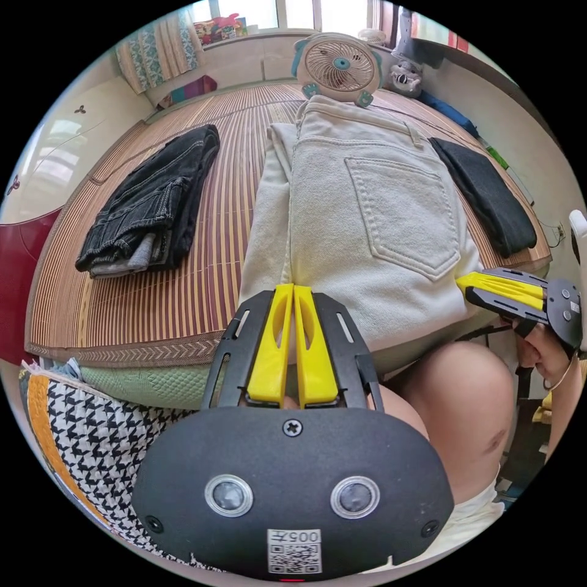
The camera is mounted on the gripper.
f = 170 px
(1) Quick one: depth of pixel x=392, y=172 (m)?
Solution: approx. 0.178 metres
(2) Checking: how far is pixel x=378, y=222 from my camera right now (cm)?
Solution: approx. 17.2 centimetres
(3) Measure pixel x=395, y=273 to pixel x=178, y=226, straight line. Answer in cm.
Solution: approx. 30.4 centimetres
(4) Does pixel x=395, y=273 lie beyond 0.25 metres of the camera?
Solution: nope
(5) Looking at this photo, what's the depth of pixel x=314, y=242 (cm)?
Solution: approx. 17.8 centimetres
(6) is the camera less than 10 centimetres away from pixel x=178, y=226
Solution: nope
